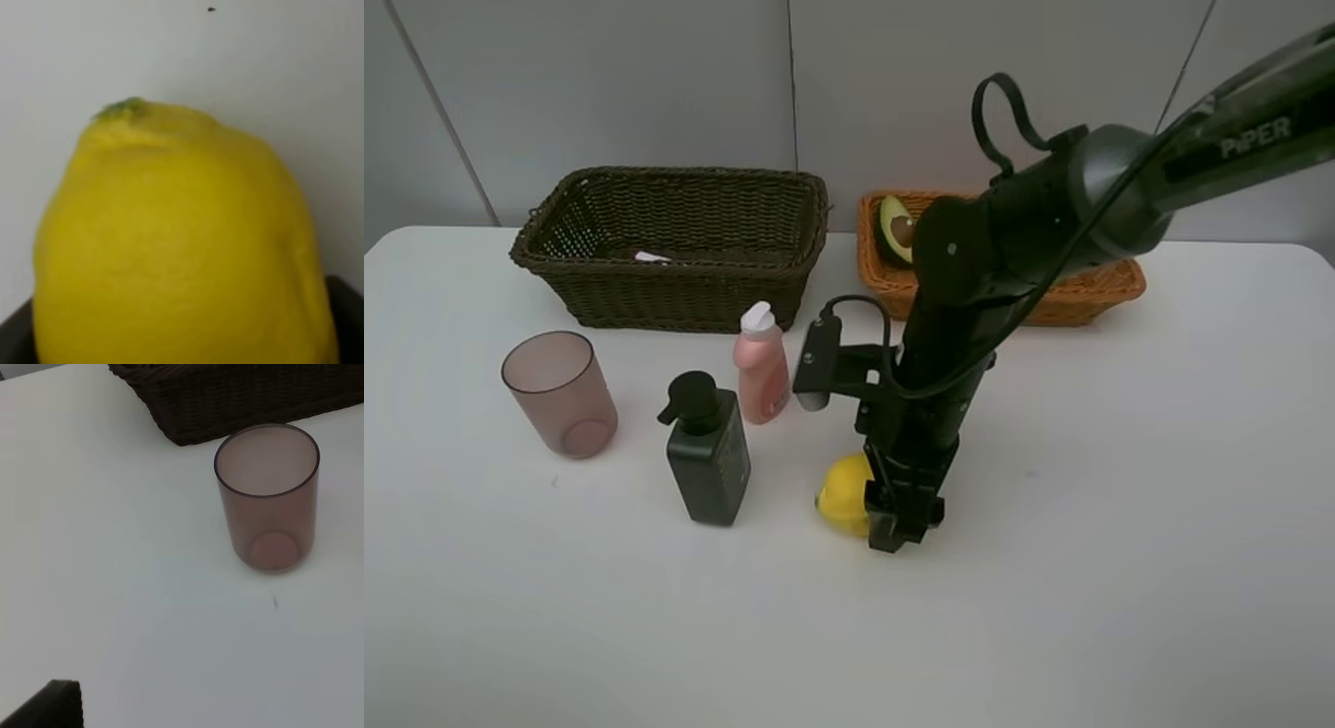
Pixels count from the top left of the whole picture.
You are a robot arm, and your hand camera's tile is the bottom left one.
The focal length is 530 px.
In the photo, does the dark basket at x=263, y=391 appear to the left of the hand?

No

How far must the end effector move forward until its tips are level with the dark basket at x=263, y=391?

0.377 m

